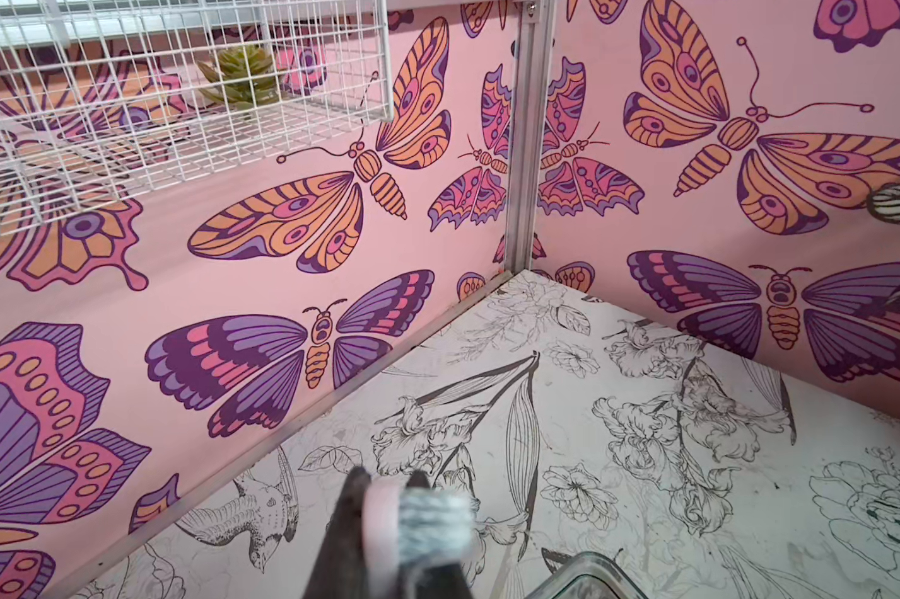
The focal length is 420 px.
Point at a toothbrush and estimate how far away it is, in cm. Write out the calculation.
Pixel: (419, 521)
Edges: (364, 557), (463, 557)
Size in the image = 463 − 364 = 99 px
Actual size ≈ 1.6 cm
Distance from the camera = focal length × actual size ÷ size in the image = 420 × 1.6 ÷ 99 = 6.8 cm
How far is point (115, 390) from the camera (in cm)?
36.7
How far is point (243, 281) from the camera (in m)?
0.423
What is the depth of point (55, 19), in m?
0.245
